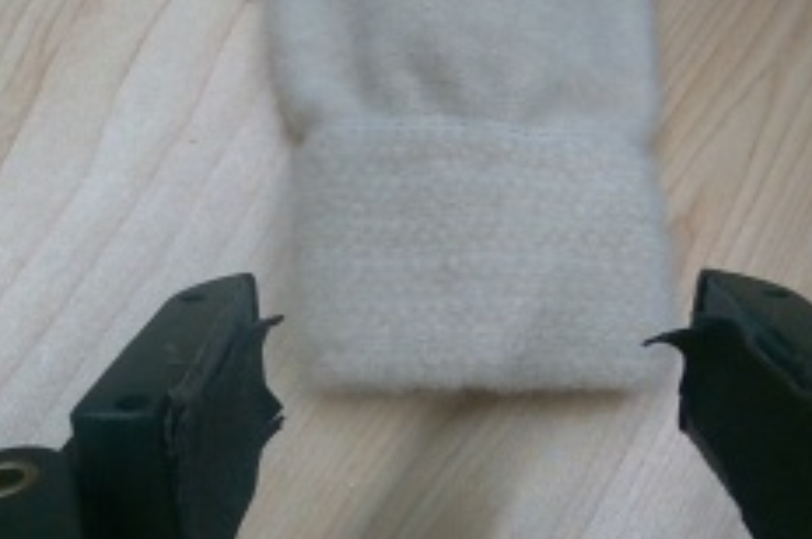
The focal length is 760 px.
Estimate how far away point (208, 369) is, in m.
0.082
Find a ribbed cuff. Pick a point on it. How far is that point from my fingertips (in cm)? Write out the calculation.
Where the fingertips would meet: pixel (461, 310), depth ≈ 10.8 cm
Ribbed cuff: pixel (474, 257), depth ≈ 14.2 cm
Forward = object depth - fingertip depth = 14.2 - 10.8 = 3.4 cm
Right of the fingertips ≈ 0.4 cm
Down from the fingertips ≈ -1.1 cm
Distance = sqrt(forward^2 + right^2 + down^2) = sqrt(3.4^2 + 0.4^2 + (-1.1)^2) = 3.6 cm
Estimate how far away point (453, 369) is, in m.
0.137
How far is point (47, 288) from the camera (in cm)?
14.7
